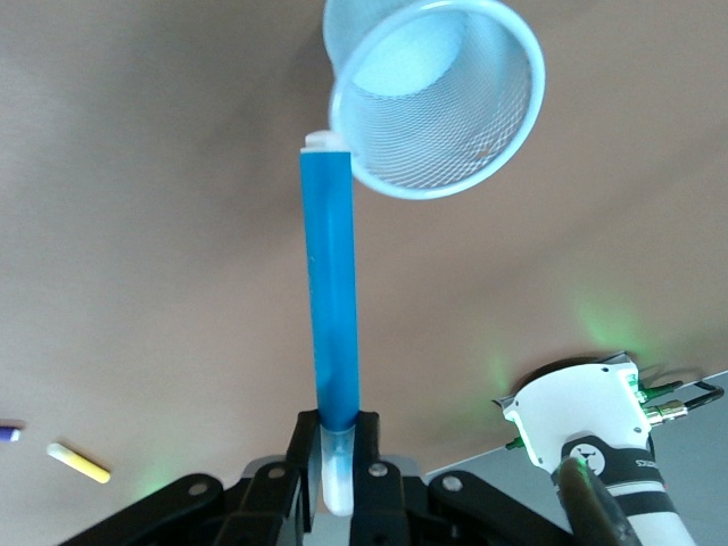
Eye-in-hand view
how wide the blue marker at x=327, y=182 is?
Answer:
~0.5 inches
